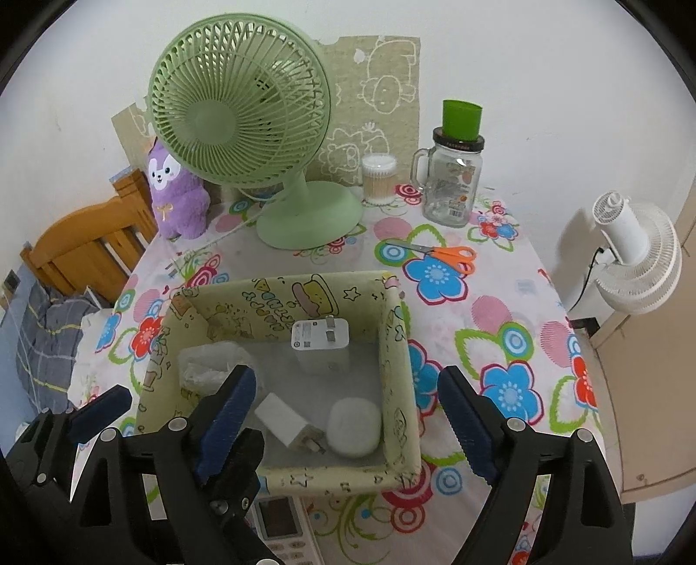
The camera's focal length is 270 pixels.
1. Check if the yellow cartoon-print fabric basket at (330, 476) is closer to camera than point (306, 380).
yes
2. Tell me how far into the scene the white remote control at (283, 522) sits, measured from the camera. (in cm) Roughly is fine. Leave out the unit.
16
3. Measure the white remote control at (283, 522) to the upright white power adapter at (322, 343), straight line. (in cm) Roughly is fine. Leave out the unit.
16
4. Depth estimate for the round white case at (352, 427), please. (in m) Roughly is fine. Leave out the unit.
0.20
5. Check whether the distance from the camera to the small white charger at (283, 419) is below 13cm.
no
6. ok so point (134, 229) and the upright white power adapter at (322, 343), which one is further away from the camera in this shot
point (134, 229)
